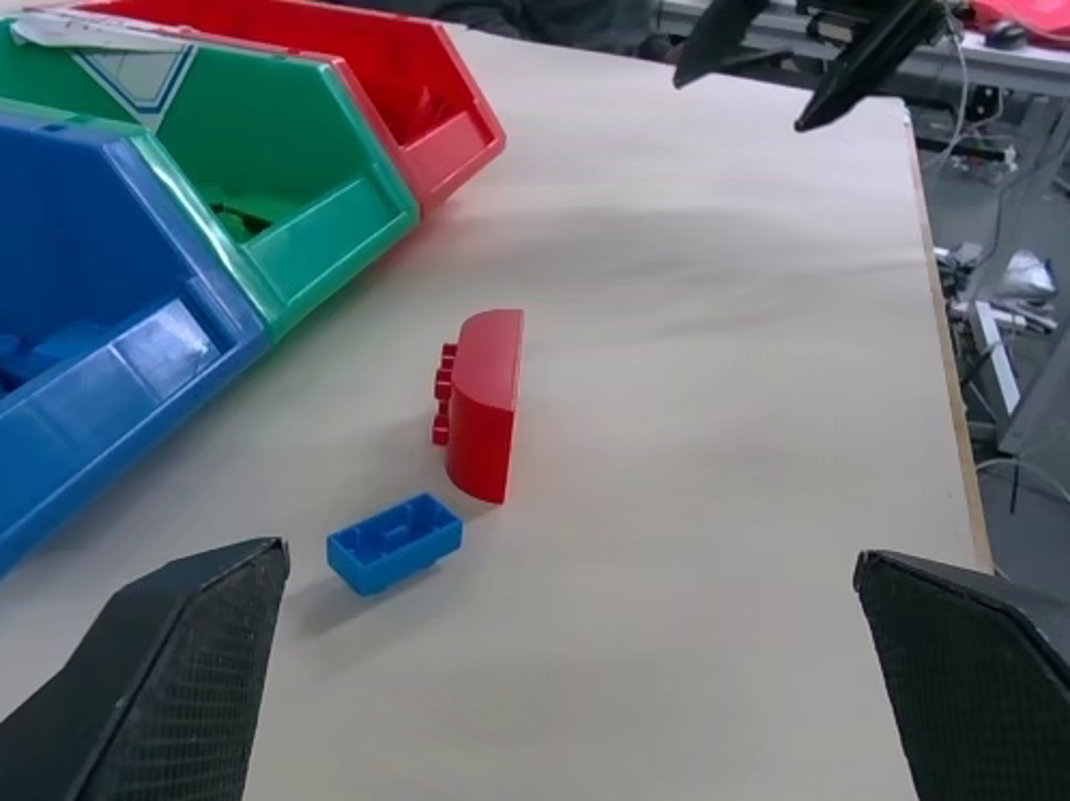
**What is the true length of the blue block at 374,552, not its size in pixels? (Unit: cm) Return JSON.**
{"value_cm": 3.2}

